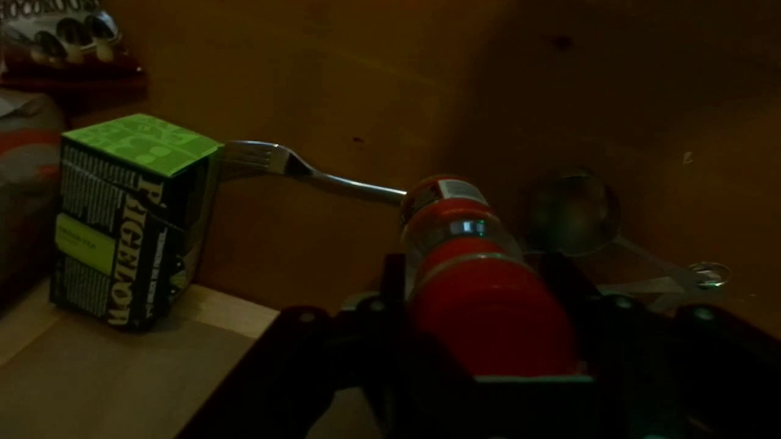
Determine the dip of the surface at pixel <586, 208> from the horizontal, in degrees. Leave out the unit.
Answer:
8
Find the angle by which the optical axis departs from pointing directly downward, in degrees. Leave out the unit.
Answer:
22
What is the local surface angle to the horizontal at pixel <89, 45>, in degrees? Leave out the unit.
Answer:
32
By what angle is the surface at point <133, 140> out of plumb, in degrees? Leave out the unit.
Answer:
1
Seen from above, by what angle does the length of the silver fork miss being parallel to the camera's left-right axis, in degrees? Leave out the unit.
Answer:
6
